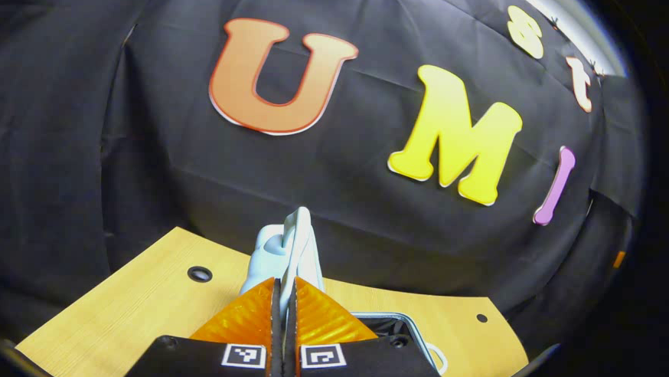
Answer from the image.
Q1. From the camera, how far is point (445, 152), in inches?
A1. 20.2 inches.

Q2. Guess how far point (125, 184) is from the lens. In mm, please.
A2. 469 millimeters.

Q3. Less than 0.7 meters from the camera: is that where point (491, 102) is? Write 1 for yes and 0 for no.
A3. 1

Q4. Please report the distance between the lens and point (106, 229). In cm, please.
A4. 46.4 centimeters.

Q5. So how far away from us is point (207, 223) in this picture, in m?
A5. 0.532 meters.

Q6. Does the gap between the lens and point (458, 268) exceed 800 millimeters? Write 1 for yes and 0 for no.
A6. 0

